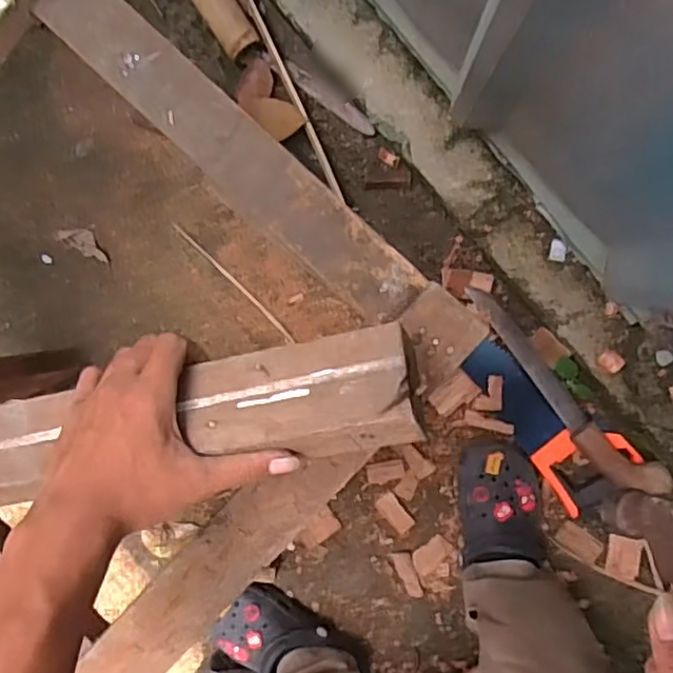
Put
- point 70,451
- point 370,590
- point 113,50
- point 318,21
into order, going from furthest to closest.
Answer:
1. point 370,590
2. point 318,21
3. point 113,50
4. point 70,451

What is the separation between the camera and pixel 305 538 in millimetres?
937

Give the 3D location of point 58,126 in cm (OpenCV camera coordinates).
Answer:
(-39.8, -30.0, 93.4)

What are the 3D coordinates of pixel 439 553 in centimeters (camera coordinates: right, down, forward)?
(14.4, 30.4, 93.6)

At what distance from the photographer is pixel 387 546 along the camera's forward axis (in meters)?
0.94

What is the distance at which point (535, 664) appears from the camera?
670mm

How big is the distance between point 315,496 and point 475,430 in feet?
1.54

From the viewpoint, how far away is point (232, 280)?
0.93 m

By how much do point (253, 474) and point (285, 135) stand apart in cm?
60.9

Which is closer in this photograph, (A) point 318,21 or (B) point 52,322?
(A) point 318,21

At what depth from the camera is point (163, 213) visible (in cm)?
93.2

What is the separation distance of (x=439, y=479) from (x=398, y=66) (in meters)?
0.55

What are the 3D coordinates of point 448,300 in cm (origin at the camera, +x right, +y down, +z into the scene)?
(8.0, -2.6, 48.2)

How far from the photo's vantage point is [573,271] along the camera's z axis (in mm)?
840

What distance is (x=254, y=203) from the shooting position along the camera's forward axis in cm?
50.8

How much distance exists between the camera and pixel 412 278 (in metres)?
0.50

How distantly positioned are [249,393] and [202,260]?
566 millimetres

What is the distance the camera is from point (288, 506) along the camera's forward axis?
49.5 cm

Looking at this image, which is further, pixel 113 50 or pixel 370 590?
pixel 370 590

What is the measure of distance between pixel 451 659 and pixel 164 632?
0.56 metres

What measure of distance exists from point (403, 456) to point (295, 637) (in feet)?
0.93

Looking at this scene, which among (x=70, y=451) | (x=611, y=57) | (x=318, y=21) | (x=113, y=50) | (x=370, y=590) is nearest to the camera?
(x=70, y=451)

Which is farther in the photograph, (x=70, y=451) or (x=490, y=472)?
(x=490, y=472)
